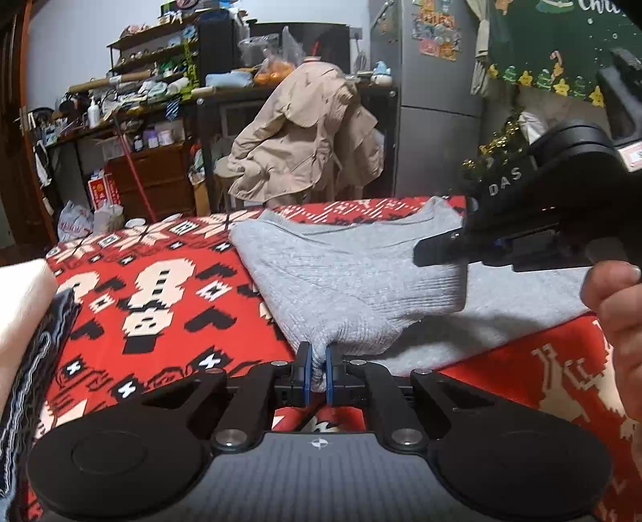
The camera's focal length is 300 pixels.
Between the point at (415,132) and the beige coat at (304,140), the one that lies farther from the camera is the point at (415,132).
Between the red patterned blanket at (161,288) and the fridge at (425,80), the one that lies farther from the camera is the fridge.
Between the point at (136,78) and the point at (143,328), the one that lies farther from the camera is the point at (136,78).
Between the point at (84,311) and the point at (405,37), the one that lies farther from the camera is the point at (405,37).
Between the point at (294,228) and the point at (446,40), the one that lies farther from the camera is the point at (446,40).
The point at (415,132) and the beige coat at (304,140) are 30.5 inches apart.
A straight line from the fridge at (425,80) to the red patterned blanket at (161,288) would be 59.1 inches long.
